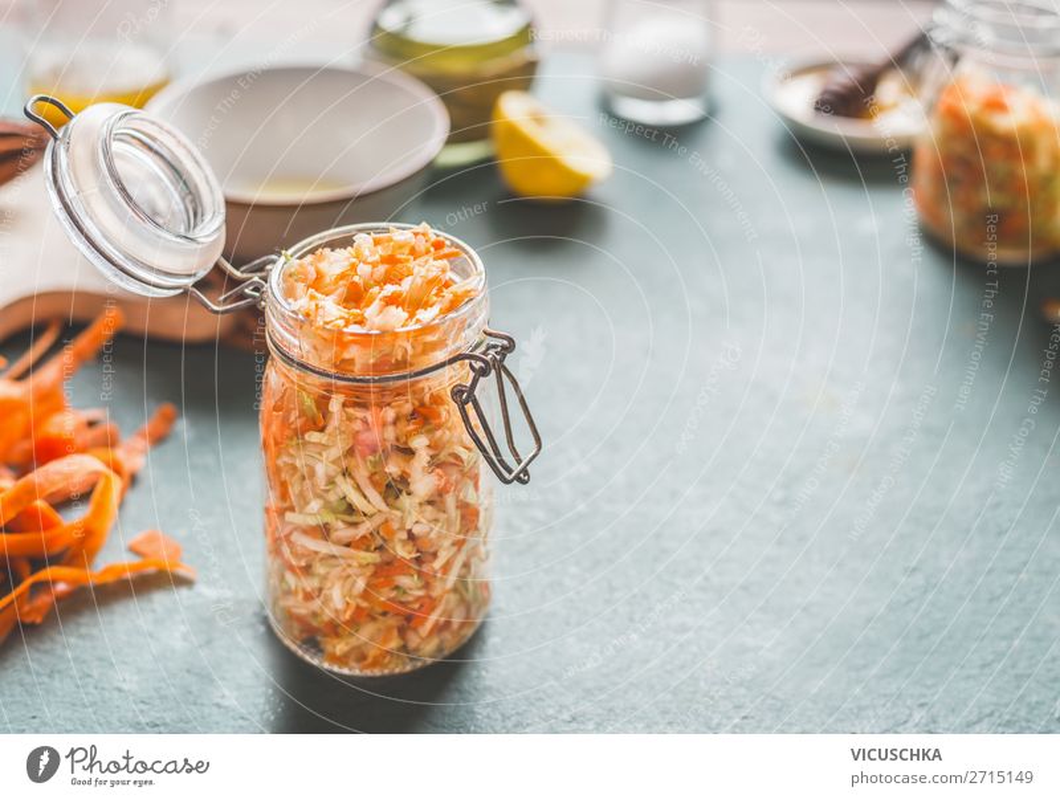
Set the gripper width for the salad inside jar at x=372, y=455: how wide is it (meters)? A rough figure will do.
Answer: Something like 0.08 m.
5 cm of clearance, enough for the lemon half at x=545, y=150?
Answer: No.
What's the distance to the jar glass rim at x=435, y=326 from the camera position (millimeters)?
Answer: 631 mm, roughly.
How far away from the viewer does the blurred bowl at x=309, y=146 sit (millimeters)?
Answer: Depth: 893 mm.
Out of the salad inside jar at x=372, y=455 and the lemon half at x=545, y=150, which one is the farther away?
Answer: The lemon half is farther.
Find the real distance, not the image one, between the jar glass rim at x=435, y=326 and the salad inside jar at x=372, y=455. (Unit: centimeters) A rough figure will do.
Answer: My estimate is 5 cm.
